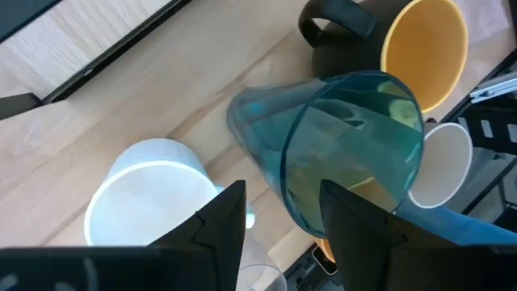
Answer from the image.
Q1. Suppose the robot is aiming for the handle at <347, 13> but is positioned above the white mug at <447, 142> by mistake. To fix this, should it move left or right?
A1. Left

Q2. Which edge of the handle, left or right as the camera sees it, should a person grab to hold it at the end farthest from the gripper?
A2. Right

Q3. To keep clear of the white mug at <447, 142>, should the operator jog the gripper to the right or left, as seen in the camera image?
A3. Left

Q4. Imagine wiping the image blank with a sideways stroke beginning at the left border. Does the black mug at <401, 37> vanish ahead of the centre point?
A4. No

